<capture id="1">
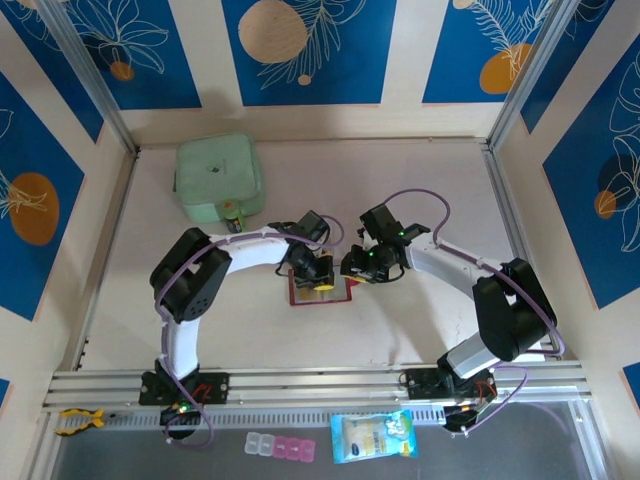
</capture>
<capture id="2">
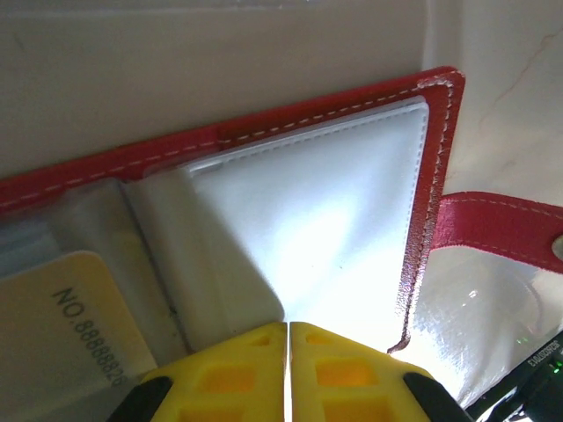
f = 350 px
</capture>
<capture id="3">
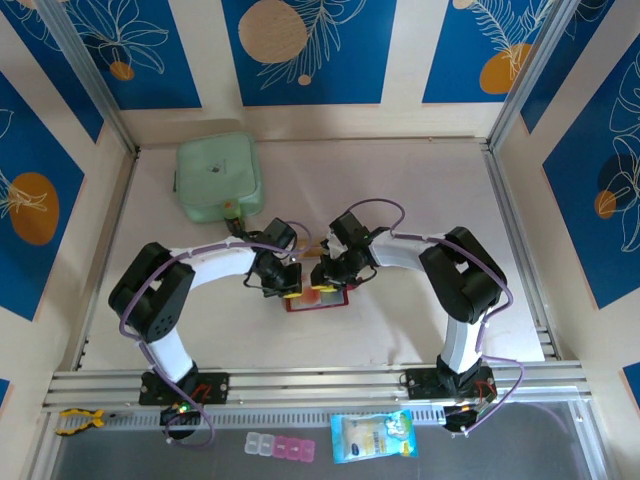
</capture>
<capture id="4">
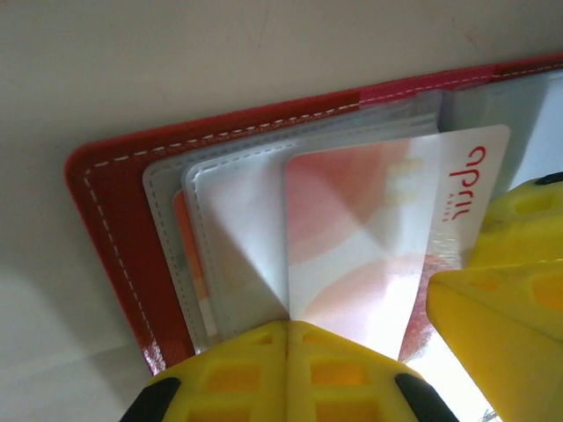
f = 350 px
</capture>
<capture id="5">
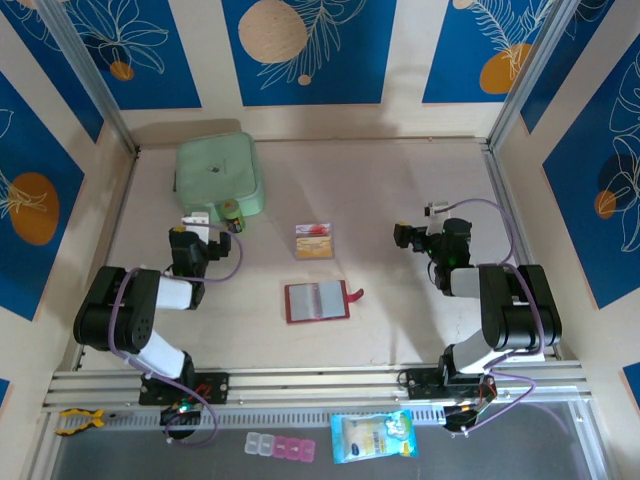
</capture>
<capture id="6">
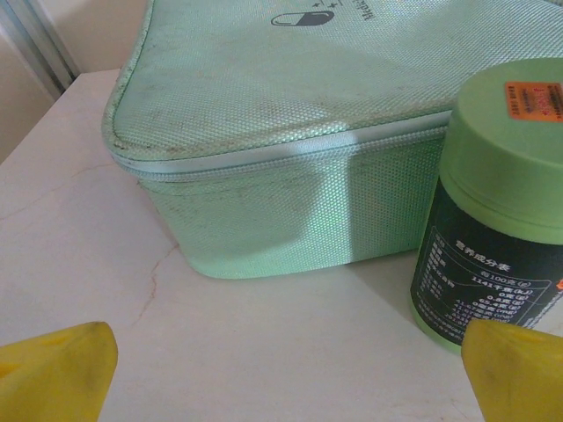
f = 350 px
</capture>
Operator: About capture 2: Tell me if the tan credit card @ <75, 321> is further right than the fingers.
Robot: no
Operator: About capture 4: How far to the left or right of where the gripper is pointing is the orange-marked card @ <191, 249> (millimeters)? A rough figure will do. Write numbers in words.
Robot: twenty millimetres to the left
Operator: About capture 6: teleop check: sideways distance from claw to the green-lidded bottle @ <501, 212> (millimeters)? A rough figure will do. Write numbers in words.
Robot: fifty-six millimetres to the right
